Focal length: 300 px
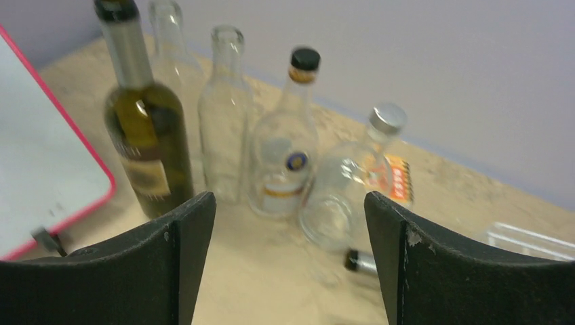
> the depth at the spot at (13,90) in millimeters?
~317 millimetres
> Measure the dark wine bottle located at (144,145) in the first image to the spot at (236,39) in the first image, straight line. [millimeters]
~134 millimetres
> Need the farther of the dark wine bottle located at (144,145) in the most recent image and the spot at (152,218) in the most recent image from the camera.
the spot at (152,218) in the most recent image
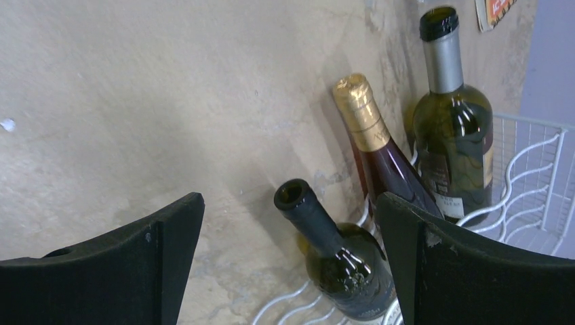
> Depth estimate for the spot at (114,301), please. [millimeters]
~76 millimetres
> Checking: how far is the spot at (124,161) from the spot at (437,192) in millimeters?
~330 millimetres
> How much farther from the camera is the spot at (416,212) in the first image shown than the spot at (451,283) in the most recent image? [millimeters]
423 millimetres
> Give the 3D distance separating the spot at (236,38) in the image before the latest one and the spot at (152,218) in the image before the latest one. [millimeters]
~271 millimetres
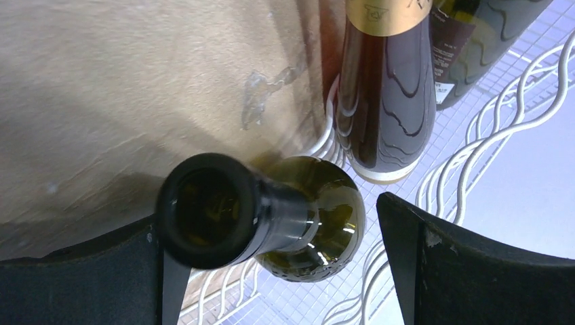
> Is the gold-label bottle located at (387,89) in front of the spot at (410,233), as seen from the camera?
no
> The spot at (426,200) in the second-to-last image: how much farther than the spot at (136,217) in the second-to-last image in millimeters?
~101 millimetres
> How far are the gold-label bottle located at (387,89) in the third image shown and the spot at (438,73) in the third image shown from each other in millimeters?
~116 millimetres
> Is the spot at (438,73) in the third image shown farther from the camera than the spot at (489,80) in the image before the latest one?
no
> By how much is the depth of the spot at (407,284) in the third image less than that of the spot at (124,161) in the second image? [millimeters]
69 millimetres
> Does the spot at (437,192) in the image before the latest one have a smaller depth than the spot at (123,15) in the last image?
no
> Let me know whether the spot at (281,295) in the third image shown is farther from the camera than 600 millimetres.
no
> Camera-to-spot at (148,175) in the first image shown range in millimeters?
~317 millimetres
